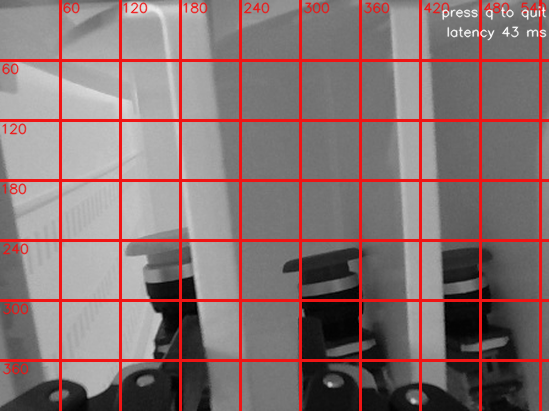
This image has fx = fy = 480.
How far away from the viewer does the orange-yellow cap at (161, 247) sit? 191 mm.
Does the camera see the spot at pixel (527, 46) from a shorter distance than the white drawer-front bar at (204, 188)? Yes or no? No.
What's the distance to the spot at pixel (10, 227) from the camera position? 140 mm.
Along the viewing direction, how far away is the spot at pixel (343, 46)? 199 mm.
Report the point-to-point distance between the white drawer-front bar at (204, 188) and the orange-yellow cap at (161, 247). 71 mm.
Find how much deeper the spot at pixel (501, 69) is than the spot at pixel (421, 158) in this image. 53 mm.
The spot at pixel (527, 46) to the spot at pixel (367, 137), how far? 74 mm.
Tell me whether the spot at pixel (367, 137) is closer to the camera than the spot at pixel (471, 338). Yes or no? Yes.
